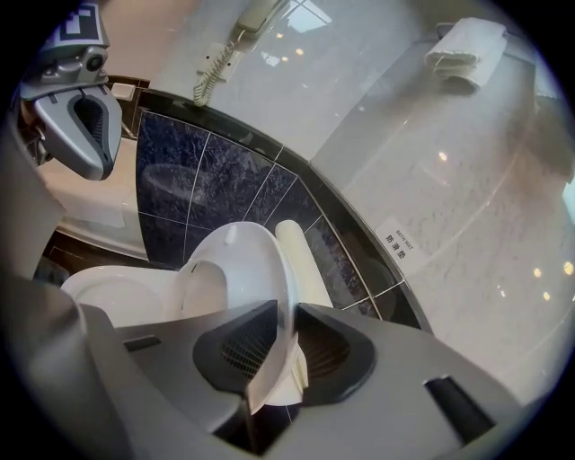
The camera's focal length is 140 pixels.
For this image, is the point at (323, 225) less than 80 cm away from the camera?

yep

